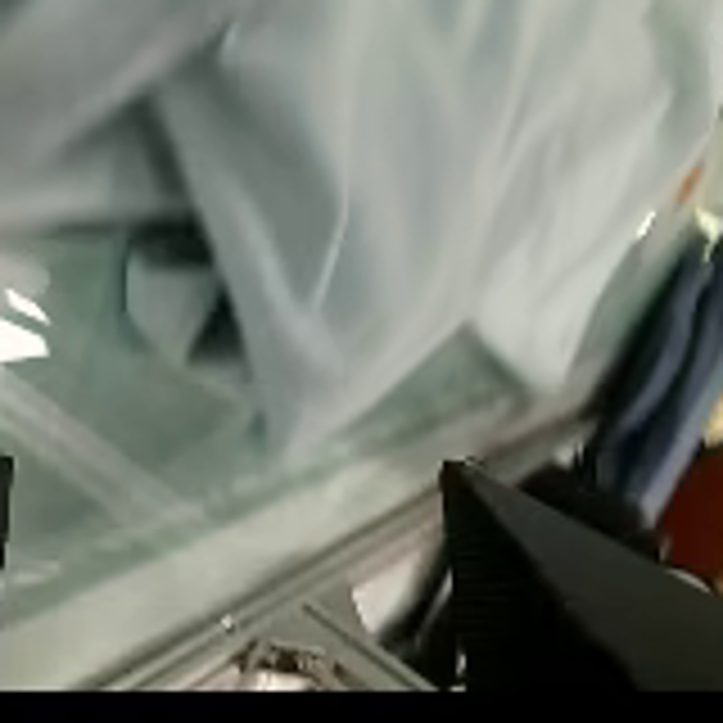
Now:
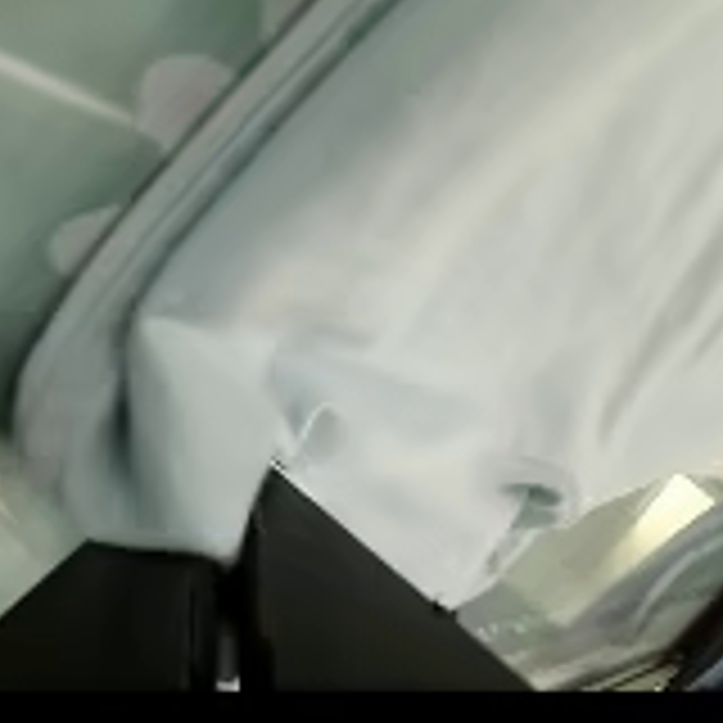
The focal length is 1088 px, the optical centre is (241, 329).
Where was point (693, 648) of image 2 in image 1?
[608, 404]
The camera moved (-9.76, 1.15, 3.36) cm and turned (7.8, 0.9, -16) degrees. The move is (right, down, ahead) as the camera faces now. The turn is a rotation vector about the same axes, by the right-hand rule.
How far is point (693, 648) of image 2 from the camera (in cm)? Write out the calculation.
Match in image 1: (608, 404)
Lens distortion: small
Corrected for the turn = (608, 404) rotated by (-7.8, -0.9, 16) degrees = (542, 651)
Parallax in x = 542 − 693 = -151 px
Pixels from centre = 542 − 241 = 301 px
Depth = (focal length × move right − pixels from centre × move ahead) / parallax = (1088 × (-9.76) − 301 × 3.36) / (-151) = (-10618.88 − 1011.36) / (-151) = -11630.24 / (-151) = 77.0 cm
